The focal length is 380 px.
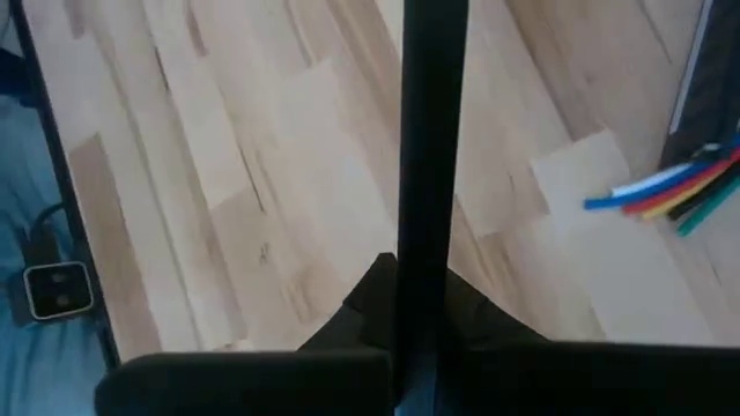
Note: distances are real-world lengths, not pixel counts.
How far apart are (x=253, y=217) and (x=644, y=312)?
251 mm

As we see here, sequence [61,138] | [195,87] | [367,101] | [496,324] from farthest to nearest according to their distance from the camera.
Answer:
1. [61,138]
2. [195,87]
3. [367,101]
4. [496,324]

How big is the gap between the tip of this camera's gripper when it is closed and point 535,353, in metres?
0.071

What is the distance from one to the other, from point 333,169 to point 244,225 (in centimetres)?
8.4

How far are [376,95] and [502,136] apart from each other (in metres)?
0.086

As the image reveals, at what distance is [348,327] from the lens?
0.210 feet

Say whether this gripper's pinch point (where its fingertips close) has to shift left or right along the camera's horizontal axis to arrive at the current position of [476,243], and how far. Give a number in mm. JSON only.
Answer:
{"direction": "right", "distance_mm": 55}

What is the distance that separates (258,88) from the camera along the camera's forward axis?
11.05 inches

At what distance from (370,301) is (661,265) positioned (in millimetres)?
194

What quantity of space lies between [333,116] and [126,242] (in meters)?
0.219

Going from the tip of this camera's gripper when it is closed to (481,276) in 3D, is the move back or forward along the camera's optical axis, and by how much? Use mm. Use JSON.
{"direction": "forward", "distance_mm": 114}

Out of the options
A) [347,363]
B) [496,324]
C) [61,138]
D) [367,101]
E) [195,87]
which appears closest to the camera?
[347,363]

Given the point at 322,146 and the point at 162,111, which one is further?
the point at 162,111

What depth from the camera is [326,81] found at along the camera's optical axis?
0.262 metres

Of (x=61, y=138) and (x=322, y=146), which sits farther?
(x=61, y=138)

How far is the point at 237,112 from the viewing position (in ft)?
0.941

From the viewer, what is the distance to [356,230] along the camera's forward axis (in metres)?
0.252

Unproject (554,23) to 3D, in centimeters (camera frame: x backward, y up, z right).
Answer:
(-21.6, 10.8, 10.8)

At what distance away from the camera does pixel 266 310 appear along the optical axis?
27.4 cm

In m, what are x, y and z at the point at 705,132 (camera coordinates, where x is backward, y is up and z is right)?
(-0.189, 0.040, 0.172)

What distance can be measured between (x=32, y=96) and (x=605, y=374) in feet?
1.686

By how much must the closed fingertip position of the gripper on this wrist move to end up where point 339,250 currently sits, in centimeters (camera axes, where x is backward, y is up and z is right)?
(-14.7, -0.9, -3.0)

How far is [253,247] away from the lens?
0.280 m

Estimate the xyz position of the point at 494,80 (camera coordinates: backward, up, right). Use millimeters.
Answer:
(-224, 78, 76)

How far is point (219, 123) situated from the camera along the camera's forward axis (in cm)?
29.3

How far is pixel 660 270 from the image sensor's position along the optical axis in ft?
0.633

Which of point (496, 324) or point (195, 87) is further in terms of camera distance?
point (195, 87)
